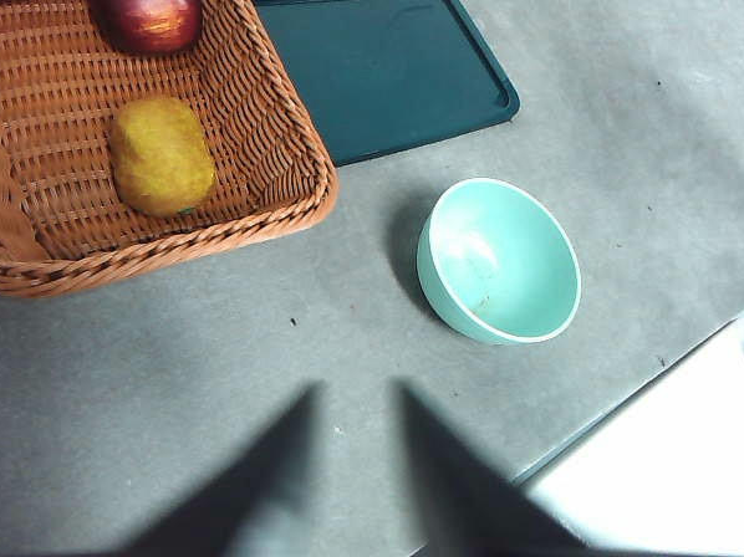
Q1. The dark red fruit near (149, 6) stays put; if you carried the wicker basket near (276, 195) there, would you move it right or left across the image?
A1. Left.

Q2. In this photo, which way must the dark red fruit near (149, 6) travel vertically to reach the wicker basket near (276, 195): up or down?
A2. Down.

